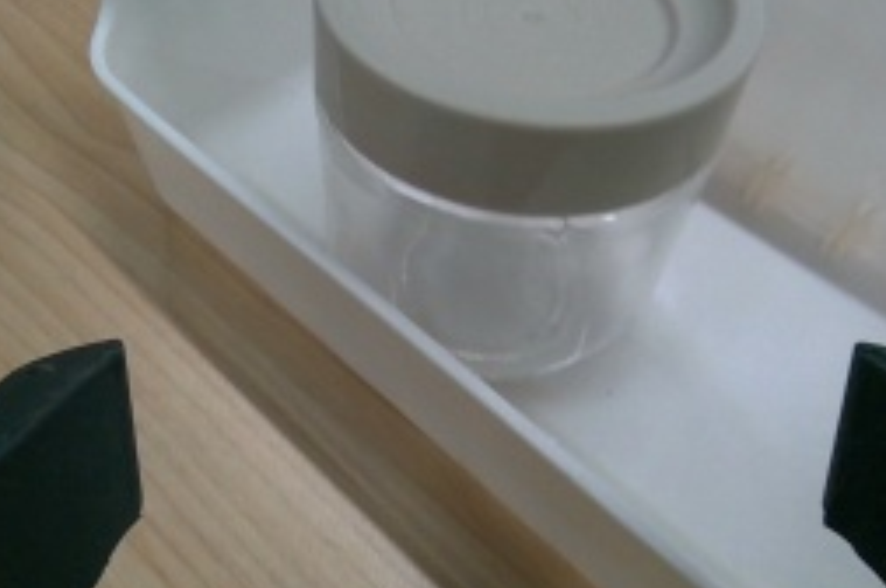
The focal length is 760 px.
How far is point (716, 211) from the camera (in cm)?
22.4
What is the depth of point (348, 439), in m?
0.18
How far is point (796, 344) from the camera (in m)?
0.20
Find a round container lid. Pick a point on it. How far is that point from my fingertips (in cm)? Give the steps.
Where the fingertips would meet: at (472, 372), depth ≈ 11.2 cm
Round container lid: at (541, 36), depth ≈ 13.4 cm
Forward = object depth - fingertip depth = 13.4 - 11.2 = 2.2 cm
Right of the fingertips ≈ 1.4 cm
Down from the fingertips ≈ -5.8 cm
Straight-line distance = √(forward² + right² + down²) = √(2.2² + 1.4² + (-5.8)²) = 6.4 cm
